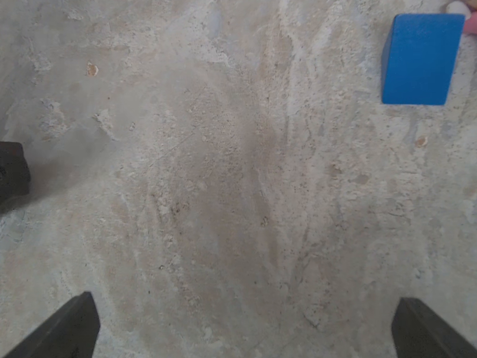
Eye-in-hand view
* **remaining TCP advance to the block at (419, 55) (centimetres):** 9.0
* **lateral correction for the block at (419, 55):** right
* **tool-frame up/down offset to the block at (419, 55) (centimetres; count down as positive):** -5.2
